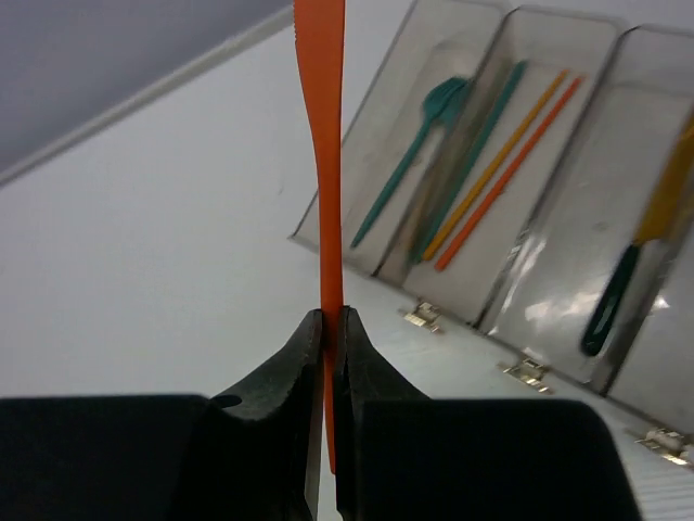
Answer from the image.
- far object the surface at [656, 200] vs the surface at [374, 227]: surface at [374, 227]
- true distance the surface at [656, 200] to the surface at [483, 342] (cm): 15.8
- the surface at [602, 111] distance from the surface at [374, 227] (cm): 20.0
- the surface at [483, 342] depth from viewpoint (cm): 32.7
